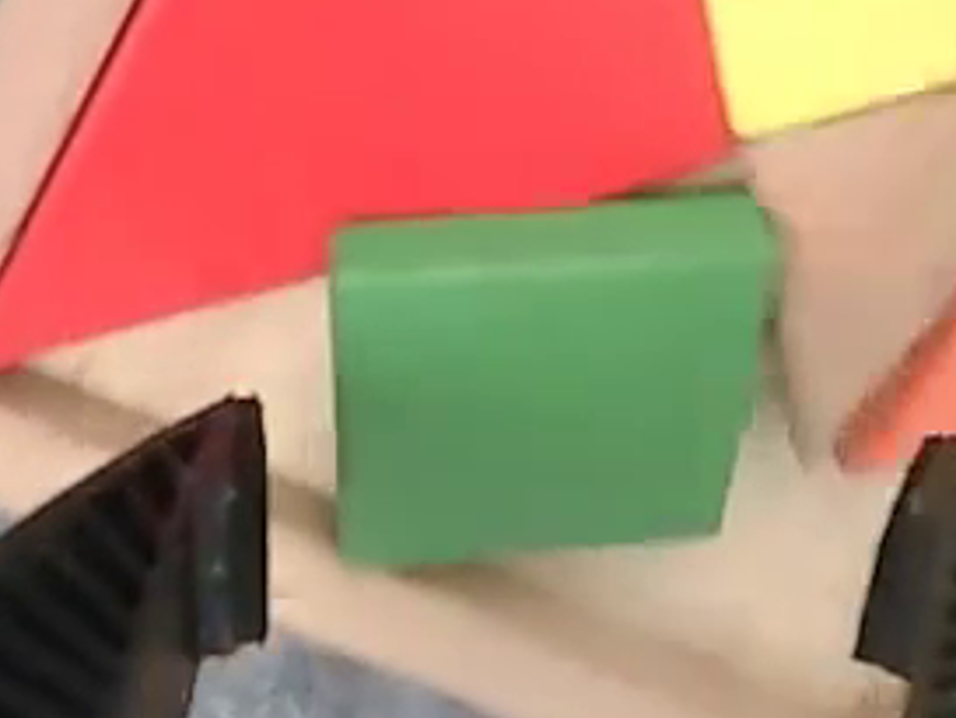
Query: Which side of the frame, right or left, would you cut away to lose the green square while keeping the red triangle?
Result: right
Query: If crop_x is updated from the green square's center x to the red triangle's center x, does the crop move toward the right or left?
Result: left
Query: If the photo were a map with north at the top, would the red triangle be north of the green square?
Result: yes
